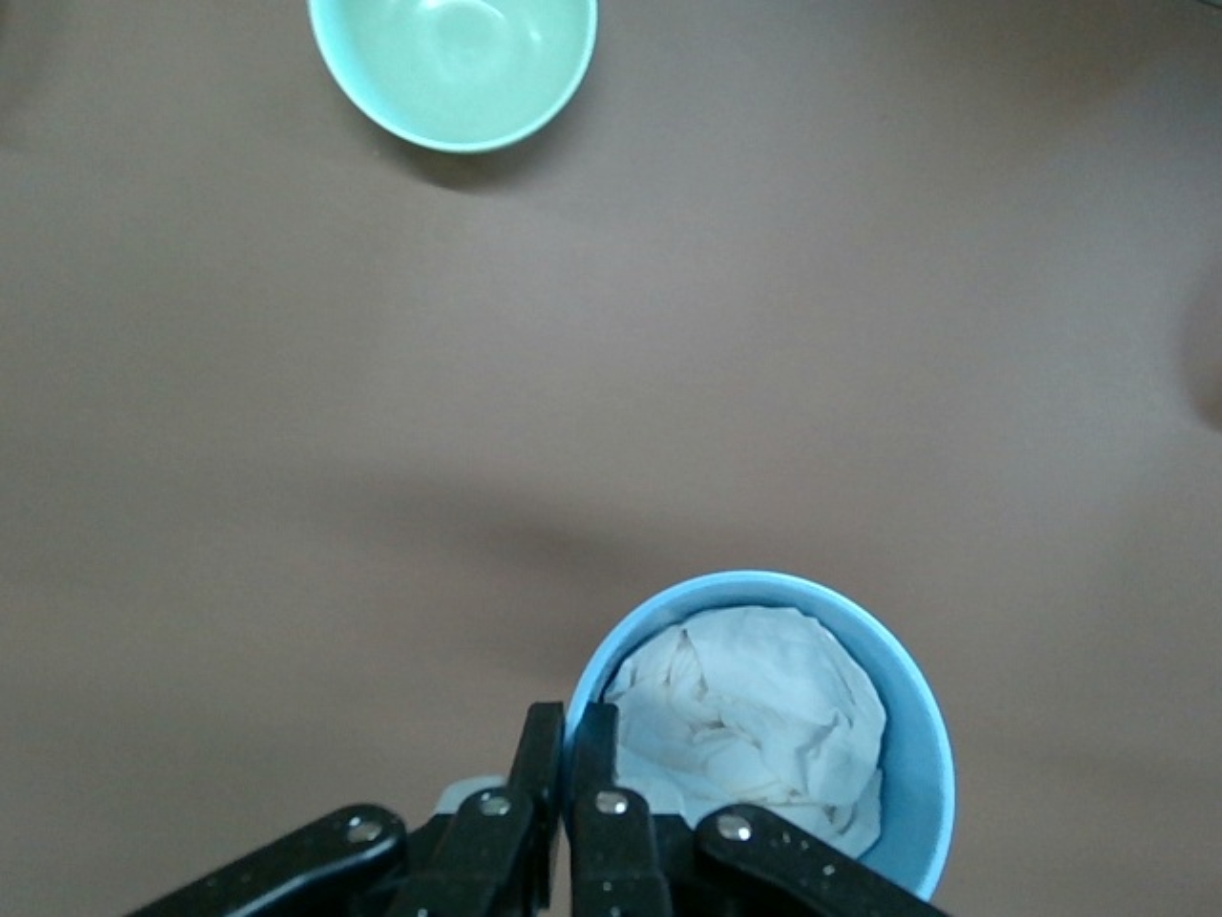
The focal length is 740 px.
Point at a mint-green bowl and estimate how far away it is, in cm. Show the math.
Pixel: (455, 75)
Edges: (335, 76), (581, 76)
Size in the image = 581 - 335 = 246 px
Actual size ≈ 12.0 cm
Depth = focal length × actual size / size in the image = 740 × 12.0 / 246 = 36.1 cm
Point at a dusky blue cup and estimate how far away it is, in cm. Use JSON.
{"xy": [909, 854], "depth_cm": 15.7}
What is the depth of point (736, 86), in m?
0.420
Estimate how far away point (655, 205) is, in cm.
42.5
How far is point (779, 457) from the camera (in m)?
0.455
